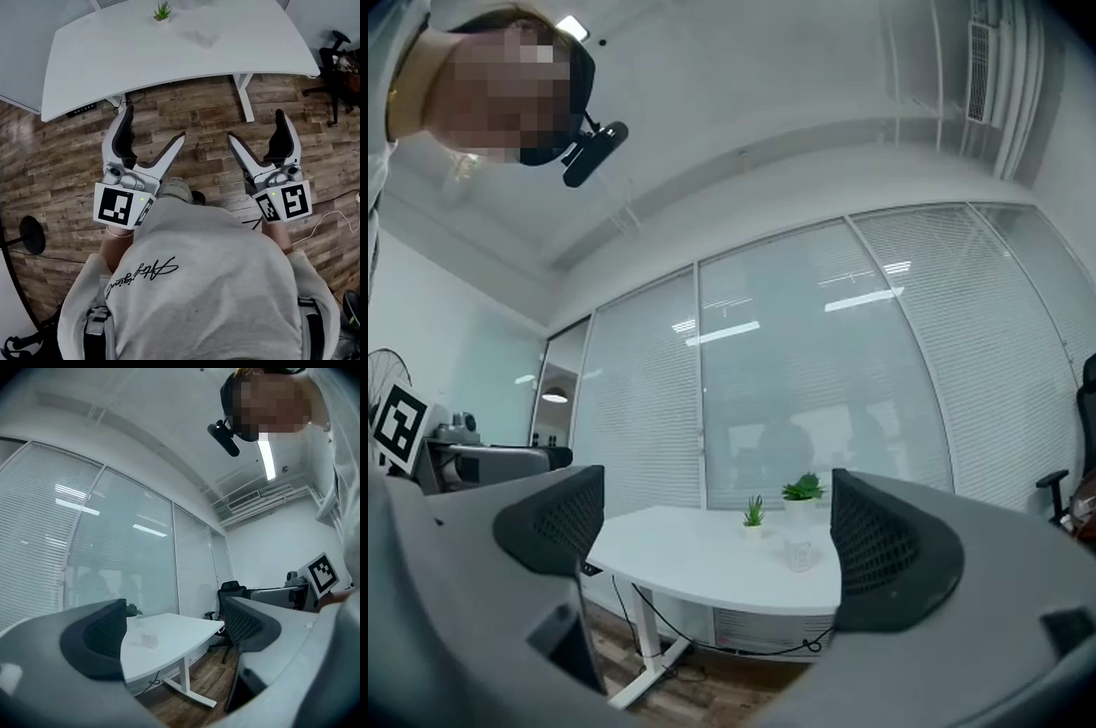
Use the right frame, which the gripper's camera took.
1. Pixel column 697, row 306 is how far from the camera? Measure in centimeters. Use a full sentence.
The camera is separated from pixel column 697, row 306 by 127.3 cm.
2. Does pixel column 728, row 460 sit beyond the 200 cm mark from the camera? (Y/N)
N
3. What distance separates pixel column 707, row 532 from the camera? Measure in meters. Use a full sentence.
The z-distance from the camera to pixel column 707, row 532 is 0.573 m.
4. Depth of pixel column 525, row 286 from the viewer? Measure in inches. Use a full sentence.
The camera is separated from pixel column 525, row 286 by 66.9 in.
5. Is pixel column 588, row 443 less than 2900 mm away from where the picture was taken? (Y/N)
Y
